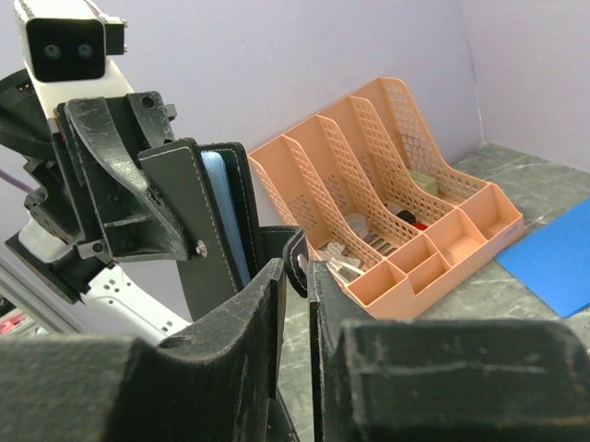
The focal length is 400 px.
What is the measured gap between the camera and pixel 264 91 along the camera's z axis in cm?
76.2

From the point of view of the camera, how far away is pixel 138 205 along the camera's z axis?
0.24 meters

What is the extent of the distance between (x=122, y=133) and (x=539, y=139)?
859 mm

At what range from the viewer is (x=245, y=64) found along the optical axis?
2.406 feet

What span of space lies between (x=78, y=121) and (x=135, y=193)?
5.8 centimetres

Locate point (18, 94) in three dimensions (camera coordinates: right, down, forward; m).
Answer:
(-0.195, -0.090, 0.289)

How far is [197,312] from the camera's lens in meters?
0.23

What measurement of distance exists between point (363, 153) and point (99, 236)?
2.244 ft

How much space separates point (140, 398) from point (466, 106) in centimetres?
103.6

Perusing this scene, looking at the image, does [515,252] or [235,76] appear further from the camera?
[235,76]

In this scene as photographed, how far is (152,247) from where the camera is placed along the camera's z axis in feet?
0.80

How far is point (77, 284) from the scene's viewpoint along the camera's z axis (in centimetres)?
56.1

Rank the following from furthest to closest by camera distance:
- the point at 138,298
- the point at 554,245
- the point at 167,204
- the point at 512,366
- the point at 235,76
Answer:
the point at 235,76 → the point at 554,245 → the point at 138,298 → the point at 167,204 → the point at 512,366

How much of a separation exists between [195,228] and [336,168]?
0.69 m

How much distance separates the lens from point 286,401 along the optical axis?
2.100ft

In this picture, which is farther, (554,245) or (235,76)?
(235,76)

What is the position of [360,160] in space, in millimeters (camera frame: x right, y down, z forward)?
(144, -132, 869)

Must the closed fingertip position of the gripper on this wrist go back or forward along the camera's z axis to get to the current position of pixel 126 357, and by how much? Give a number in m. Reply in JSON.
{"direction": "back", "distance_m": 0.115}

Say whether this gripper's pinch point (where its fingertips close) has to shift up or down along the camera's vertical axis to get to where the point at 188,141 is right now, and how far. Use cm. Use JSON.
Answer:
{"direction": "up", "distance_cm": 5.1}

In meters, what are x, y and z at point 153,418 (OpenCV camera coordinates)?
(-0.014, 0.019, 0.040)

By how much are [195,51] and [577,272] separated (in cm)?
71.5

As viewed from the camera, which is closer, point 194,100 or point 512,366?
point 512,366

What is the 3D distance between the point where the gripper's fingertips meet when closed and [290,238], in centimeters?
3.6

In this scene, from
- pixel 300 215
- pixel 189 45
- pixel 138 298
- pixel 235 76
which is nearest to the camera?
pixel 138 298

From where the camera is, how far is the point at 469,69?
90.0 centimetres

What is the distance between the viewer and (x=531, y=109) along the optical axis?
0.80 metres

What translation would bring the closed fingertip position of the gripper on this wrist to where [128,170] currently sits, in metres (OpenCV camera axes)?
(-0.095, -0.046, 0.080)
